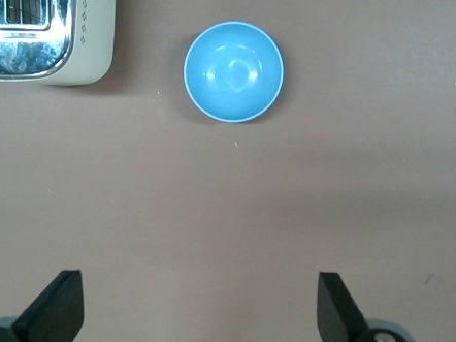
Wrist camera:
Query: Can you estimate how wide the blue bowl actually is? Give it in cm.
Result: 13.7 centimetres.
